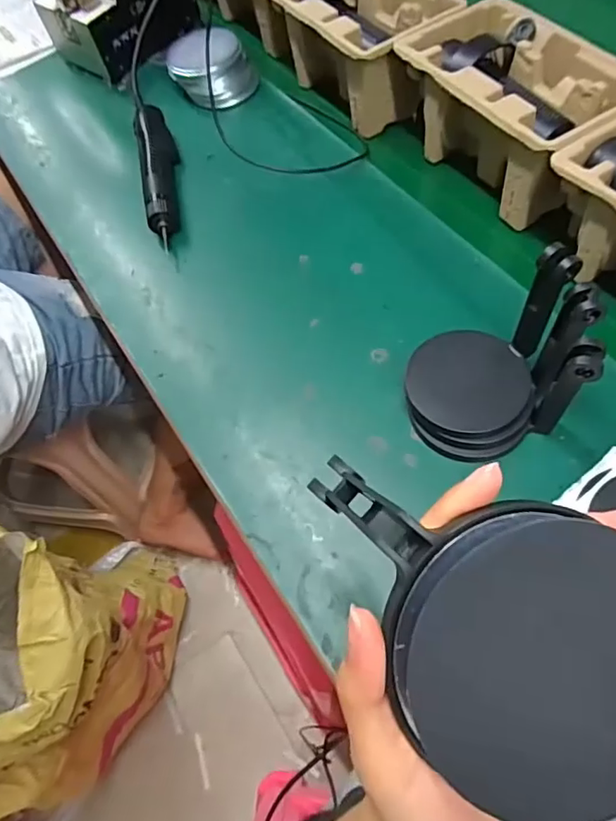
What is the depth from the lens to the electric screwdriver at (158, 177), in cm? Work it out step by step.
Edge pixels: (150, 104), (168, 250)
Real size across the line of sight: about 17.4 cm
Size in pixels = sqrt((168 - 150)^2 + (250 - 104)^2) = 147 px
Focal length: about 540 px
Distance from the camera = focal length * real size / size in pixels = 540 * 17.4 / 147 = 63.9 cm
